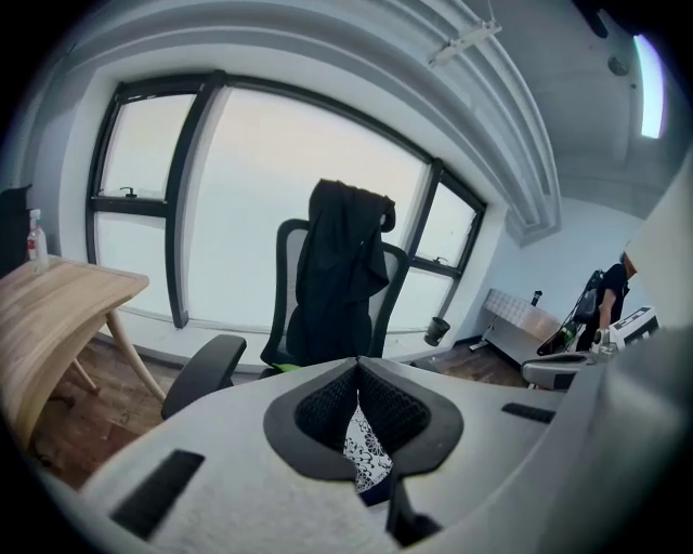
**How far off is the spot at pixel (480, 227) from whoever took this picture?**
~150.4 cm

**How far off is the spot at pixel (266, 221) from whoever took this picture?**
~91.4 cm

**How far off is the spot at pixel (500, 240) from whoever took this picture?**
~136.5 cm

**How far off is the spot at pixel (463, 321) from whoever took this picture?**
~161.1 cm

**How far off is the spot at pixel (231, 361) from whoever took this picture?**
~25.3 cm

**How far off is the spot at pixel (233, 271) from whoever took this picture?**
~94.3 cm

